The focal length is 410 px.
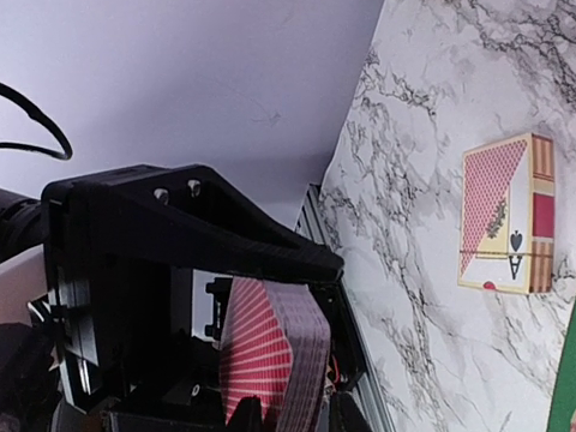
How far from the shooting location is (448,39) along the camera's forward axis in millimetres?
314

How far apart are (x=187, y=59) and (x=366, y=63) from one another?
0.227m

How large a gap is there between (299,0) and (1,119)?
1.506 ft

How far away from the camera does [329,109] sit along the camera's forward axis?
0.567m

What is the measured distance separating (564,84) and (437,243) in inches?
6.31

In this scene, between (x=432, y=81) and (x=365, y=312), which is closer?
(x=432, y=81)

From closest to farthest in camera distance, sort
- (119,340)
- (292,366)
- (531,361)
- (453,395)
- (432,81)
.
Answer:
(292,366) → (119,340) → (531,361) → (453,395) → (432,81)

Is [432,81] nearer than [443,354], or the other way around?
[443,354]

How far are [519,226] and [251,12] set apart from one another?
40.2 centimetres

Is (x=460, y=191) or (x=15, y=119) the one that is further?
(x=15, y=119)

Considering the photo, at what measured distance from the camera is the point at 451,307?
287 millimetres

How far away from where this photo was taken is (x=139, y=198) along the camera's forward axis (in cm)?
12.1

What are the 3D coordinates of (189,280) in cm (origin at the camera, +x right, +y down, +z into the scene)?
(-4.7, 3.0, 19.0)

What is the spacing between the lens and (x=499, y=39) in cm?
25.2

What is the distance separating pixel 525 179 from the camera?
206 millimetres

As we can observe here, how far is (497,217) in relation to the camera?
22.5cm

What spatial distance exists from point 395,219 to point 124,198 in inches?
12.03

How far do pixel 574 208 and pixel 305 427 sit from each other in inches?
7.32

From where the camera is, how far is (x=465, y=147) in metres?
0.290

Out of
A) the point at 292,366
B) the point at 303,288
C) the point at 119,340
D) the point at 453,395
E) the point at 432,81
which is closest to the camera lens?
the point at 292,366

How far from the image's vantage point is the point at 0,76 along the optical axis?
45.8cm

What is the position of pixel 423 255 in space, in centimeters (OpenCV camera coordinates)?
(11.3, 3.3, 33.4)

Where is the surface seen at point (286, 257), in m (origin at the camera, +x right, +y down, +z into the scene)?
(-0.001, 0.012, 0.124)
